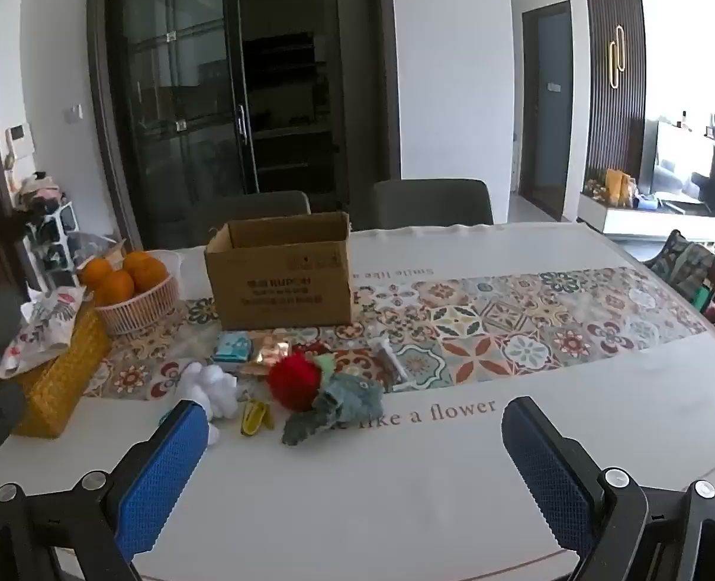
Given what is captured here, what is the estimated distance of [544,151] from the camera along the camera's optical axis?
3211 millimetres

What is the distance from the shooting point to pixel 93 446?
387mm

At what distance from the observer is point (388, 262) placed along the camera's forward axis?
0.814 meters

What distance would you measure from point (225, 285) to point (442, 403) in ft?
1.248

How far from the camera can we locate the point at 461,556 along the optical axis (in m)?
0.274

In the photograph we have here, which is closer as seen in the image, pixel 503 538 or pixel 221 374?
pixel 503 538

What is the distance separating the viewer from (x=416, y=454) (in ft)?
1.276

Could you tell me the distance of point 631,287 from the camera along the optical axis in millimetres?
658

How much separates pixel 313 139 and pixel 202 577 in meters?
2.052

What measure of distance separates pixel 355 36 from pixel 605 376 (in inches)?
72.60

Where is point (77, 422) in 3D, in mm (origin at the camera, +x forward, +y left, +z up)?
(421, 442, -206)

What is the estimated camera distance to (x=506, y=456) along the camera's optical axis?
0.370 meters

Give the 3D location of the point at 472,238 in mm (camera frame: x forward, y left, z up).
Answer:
(909, -297, 136)

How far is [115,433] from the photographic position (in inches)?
16.17

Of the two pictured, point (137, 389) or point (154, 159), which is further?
point (154, 159)

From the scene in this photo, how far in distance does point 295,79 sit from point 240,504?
6.427ft

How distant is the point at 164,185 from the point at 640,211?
11.007 ft

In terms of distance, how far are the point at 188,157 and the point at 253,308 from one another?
1.513 meters

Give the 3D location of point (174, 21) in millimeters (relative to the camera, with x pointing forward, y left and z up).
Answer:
(1301, 924, 1371)

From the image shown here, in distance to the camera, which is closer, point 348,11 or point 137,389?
point 137,389

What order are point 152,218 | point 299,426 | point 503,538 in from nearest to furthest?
point 503,538 → point 299,426 → point 152,218

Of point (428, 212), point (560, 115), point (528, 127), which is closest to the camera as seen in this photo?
point (428, 212)

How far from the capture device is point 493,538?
0.286 meters
